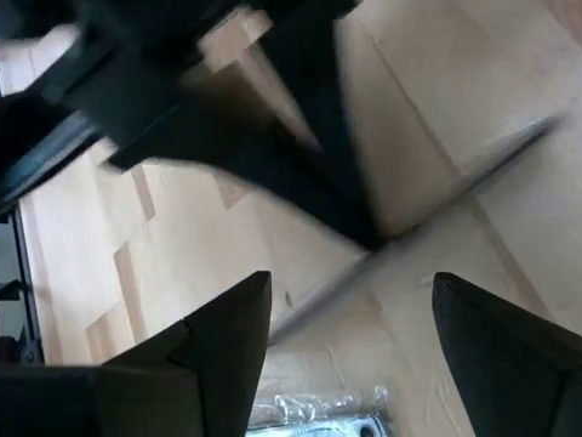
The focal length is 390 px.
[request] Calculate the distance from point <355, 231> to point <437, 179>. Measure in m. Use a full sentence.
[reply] Point <437, 179> lies at a distance from point <355, 231> of about 0.029 m.
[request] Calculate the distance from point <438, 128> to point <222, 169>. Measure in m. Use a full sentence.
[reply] Point <222, 169> lies at a distance from point <438, 128> of about 0.066 m.
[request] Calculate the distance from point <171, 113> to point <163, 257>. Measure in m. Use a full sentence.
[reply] Point <163, 257> lies at a distance from point <171, 113> of about 0.120 m.
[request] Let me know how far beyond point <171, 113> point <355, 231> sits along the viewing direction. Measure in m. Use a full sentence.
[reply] Seen from the camera, point <355, 231> lies further off than point <171, 113> by about 0.033 m.
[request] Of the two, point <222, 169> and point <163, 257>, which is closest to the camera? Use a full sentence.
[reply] Depth-wise, of point <222, 169> and point <163, 257>, the nearer is point <222, 169>.
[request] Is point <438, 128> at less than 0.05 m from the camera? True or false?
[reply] False
